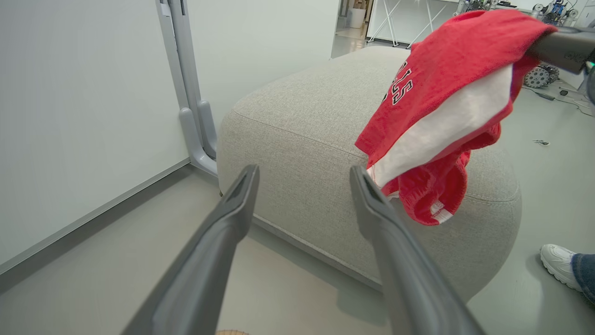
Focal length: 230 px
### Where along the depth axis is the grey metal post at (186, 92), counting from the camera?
66.7 cm

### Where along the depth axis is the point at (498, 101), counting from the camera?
16.2 cm

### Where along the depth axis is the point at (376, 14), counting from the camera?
305.7 cm

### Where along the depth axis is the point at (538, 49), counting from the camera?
15.0 cm

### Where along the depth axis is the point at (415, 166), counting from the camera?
22.1 cm

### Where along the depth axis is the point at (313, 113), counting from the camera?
42.3 cm

